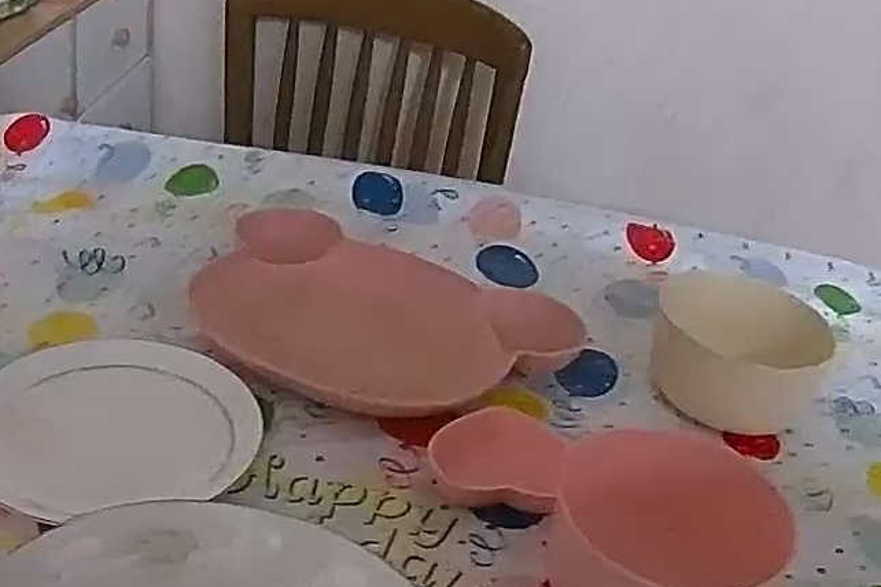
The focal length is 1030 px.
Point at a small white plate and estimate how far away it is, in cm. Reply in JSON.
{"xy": [110, 428], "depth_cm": 52.5}
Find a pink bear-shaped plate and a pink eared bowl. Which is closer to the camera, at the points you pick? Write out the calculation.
Pink bear-shaped plate: pixel (368, 318), depth ≈ 63.2 cm
Pink eared bowl: pixel (656, 538), depth ≈ 45.3 cm
Compare the depths: 45.3 < 63.2
Closer: pink eared bowl
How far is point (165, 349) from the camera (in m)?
0.579
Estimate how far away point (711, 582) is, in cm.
42.5
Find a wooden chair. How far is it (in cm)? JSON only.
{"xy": [375, 72], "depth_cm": 144.0}
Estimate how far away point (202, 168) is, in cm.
79.9
